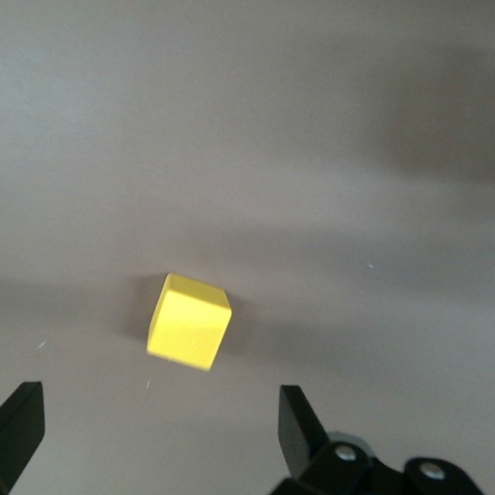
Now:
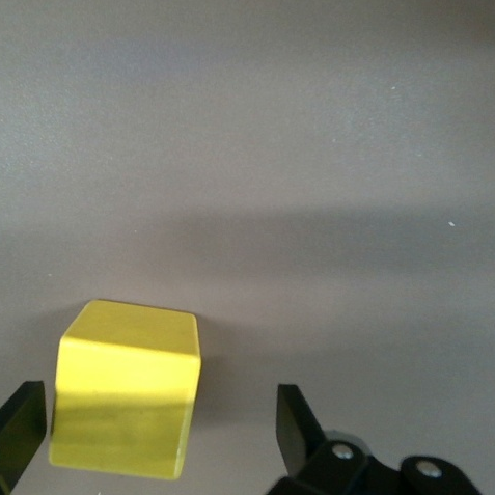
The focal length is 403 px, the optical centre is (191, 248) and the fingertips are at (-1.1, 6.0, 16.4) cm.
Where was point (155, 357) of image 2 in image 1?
[210, 306]
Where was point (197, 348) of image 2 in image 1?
[228, 305]
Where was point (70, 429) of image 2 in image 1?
[160, 334]
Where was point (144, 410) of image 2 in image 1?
[199, 332]
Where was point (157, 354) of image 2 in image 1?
[210, 305]
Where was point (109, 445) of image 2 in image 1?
[179, 346]
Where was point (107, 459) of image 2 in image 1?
[176, 353]
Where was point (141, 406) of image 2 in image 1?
[198, 330]
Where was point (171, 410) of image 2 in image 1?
[213, 334]
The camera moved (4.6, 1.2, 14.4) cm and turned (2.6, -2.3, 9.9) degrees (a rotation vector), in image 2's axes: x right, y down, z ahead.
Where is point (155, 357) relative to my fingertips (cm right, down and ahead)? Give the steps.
Same point in image 1: (210, 306)
Lens distortion: small
With the camera's turn undone = (210, 306) rotated by (-2.6, 2.3, -9.9) degrees = (238, 319)
Parallax in x = 238 - 155 = 83 px
Pixels from centre = 238 - 191 = 47 px
Depth = (focal length * move right - pixels from centre * move ahead) / parallax = (403 * 4.6 - 47 * 14.4) / 83 = (1853.8 - 676.8) / 83 = 1177 / 83 = 14.2 cm
Right of the camera = (x - centre x) * depth / focal length = (155 - 191) * 14.2 / 403 = -1.3 cm
Down from the camera = (y - centre y) * depth / focal length = (357 - 248) * 14.2 / 403 = 3.8 cm
Offset = (right, down, depth) - fingertips = (-1.3, 3.8, 14.2) - (-1.1, 6.0, 16.4) = (-0.2, -2.2, -2.2) cm
Between the fingers? no
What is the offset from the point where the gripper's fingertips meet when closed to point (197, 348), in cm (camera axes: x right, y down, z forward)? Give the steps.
Same point in image 1: (228, 305)
Lens distortion: small
With the camera's turn undone = (228, 305) rotated by (-2.6, 2.3, -9.9) degrees = (256, 315)
Parallax in x = 256 - 197 = 59 px
Pixels from centre = 256 - 191 = 65 px
Depth = (focal length * move right - pixels from centre * move ahead) / parallax = (403 * 4.6 - 65 * 14.4) / 59 = (1853.8 - 936) / 59 = 917.8 / 59 = 15.6 cm
Right of the camera = (x - centre x) * depth / focal length = (197 - 191) * 15.6 / 403 = 0.2 cm
Down from the camera = (y - centre y) * depth / focal length = (348 - 248) * 15.6 / 403 = 3.9 cm
Offset = (right, down, depth) - fingertips = (0.2, 3.9, 15.6) - (-1.1, 6.0, 16.4) = (1.3, -2.1, -0.8) cm
Between the fingers? no
